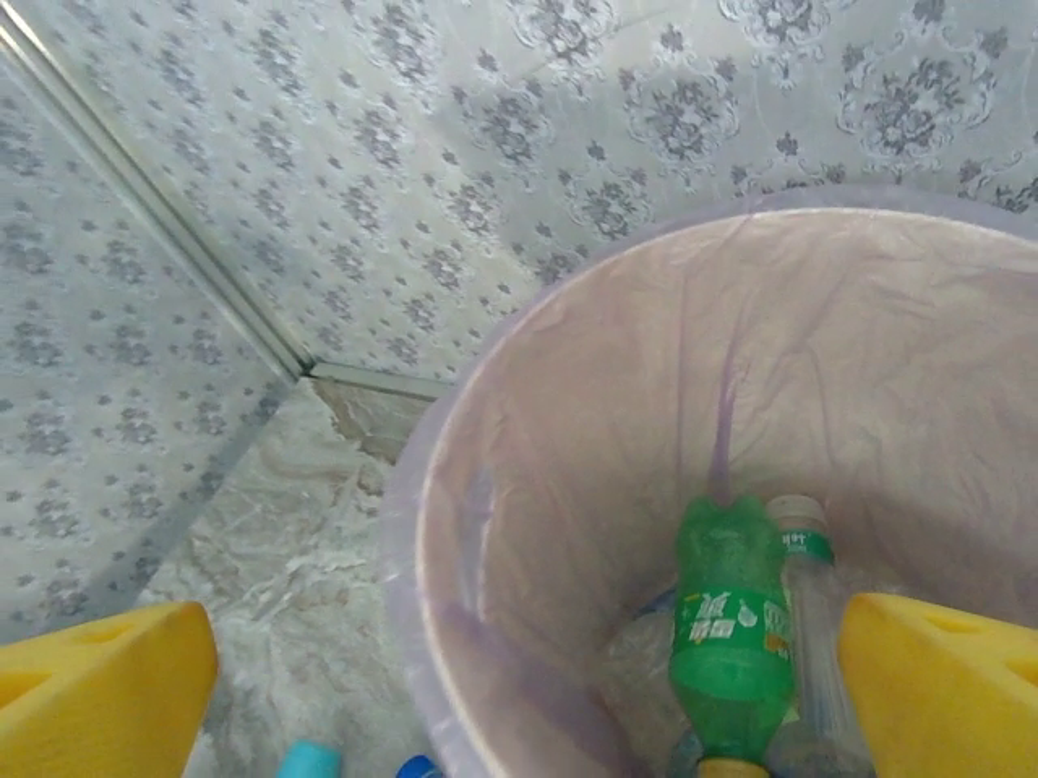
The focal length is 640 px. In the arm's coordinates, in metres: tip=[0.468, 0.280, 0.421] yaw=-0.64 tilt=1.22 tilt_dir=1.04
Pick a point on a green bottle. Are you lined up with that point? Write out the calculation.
Green bottle: pixel (733, 681)
Going straight down, the gripper lands: below the picture
Gap right in the picture ≈ 0.029 m
Gap up in the picture ≈ 0.065 m
Picture right, in the arm's axes = (cos(yaw), sin(yaw)) = (cos(-0.64), sin(-0.64)) = (0.802, -0.597)
Picture up, in the arm's axes = (-sin(yaw), cos(yaw)) = (0.597, 0.802)
Move = gap right × picture right + gap up × picture up = 0.029 × (0.802, -0.597) + 0.065 × (0.597, 0.802) = (0.062, 0.035) m
Target = tip + move = (0.468, 0.280) + (0.062, 0.035) = (0.530, 0.315) m
Distance to move = √(0.062² + 0.035²) = 0.071 m
Lined up (within 0.02 m)? 0.071 ≥ 0.02, so no
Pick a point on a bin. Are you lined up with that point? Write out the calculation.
Bin: pixel (831, 344)
Going straight down, the gripper lands: below the picture
Gap right in the picture ≈ 0.114 m
Gap up in the picture ≈ 0.198 m
Picture right, in the arm's axes = (cos(yaw), sin(yaw)) = (cos(-0.64), sin(-0.64)) = (0.802, -0.597)
Picture up, in the arm's axes = (-sin(yaw), cos(yaw)) = (0.597, 0.802)
Move = gap right × picture right + gap up × picture up = 0.114 × (0.802, -0.597) + 0.198 × (0.597, 0.802) = (0.210, 0.091) m
Target = tip + move = (0.468, 0.280) + (0.210, 0.091) = (0.678, 0.371) m
Distance to move = √(0.210² + 0.091²) = 0.229 m
Lined up (within 0.02 m)? 0.229 ≥ 0.02, so no
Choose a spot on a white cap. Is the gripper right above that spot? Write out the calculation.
White cap: pixel (790, 506)
Going straight down, the gripper lands: below the picture
Gap right in the picture ≈ 0.089 m
Gap up in the picture ≈ 0.188 m
Picture right, in the arm's axes = (cos(yaw), sin(yaw)) = (cos(-0.64), sin(-0.64)) = (0.802, -0.597)
Picture up, in the arm's axes = (-sin(yaw), cos(yaw)) = (0.597, 0.802)
Move = gap right × picture right + gap up × picture up = 0.089 × (0.802, -0.597) + 0.188 × (0.597, 0.802) = (0.184, 0.098) m
Target = tip + move = (0.468, 0.280) + (0.184, 0.098) = (0.652, 0.378) m
Distance to move = √(0.184² + 0.098²) = 0.208 m
Lined up (within 0.02 m)? 0.208 ≥ 0.02, so no
